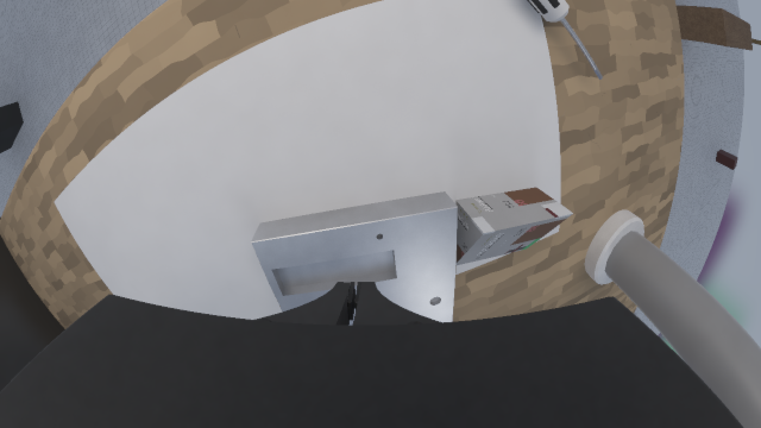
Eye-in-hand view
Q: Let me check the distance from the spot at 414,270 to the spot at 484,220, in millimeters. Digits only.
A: 57
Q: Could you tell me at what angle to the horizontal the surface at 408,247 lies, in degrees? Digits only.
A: 0
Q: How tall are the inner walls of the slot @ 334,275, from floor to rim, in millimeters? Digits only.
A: 9
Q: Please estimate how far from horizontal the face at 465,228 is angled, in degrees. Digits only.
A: 90
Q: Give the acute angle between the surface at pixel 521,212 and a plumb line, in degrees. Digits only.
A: 0
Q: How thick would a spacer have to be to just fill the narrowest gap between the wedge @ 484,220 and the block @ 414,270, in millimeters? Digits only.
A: 7
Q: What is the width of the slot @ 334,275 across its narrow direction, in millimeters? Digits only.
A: 24
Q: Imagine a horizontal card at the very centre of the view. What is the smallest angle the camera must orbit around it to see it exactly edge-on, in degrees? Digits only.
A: 62
